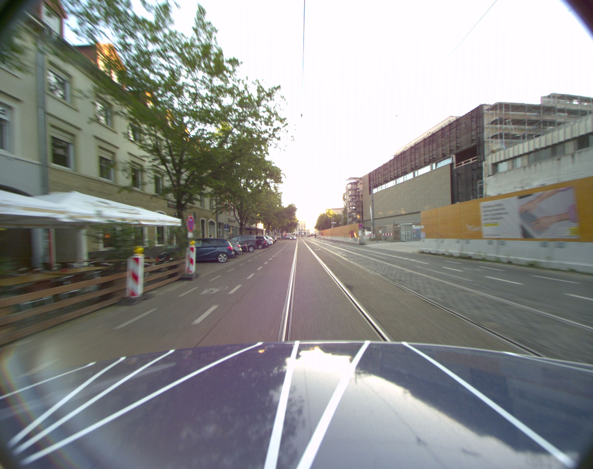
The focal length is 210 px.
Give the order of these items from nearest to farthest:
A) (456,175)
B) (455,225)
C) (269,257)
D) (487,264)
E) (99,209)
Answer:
1. (99,209)
2. (487,264)
3. (455,225)
4. (269,257)
5. (456,175)

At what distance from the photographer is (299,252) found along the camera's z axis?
747 inches

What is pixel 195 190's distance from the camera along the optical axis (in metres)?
9.71

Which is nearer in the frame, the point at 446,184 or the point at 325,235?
the point at 446,184

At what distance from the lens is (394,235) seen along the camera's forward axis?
2974 centimetres

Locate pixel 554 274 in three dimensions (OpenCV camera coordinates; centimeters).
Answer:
(889, 131, 721)

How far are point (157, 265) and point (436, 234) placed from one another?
15559 mm

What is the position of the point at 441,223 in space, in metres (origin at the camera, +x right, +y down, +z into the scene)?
(9.09, -0.83, 13.15)

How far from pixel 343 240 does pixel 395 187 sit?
871 inches

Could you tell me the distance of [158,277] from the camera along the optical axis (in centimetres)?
783

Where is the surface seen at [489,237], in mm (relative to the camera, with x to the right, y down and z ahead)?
(9045, 26, 9804)

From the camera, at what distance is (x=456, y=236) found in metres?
12.0

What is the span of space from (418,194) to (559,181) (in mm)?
20428

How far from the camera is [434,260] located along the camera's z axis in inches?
458

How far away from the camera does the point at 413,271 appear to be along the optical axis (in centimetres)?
851

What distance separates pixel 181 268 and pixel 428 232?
49.8 ft

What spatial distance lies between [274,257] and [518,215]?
1309 cm

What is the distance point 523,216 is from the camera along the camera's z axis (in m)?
8.26

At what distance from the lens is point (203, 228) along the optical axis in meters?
24.3

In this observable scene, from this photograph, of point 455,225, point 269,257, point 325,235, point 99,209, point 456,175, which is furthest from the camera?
point 325,235

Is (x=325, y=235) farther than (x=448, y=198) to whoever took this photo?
Yes

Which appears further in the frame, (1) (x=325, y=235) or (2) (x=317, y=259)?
(1) (x=325, y=235)

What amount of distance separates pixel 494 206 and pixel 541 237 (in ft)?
7.17
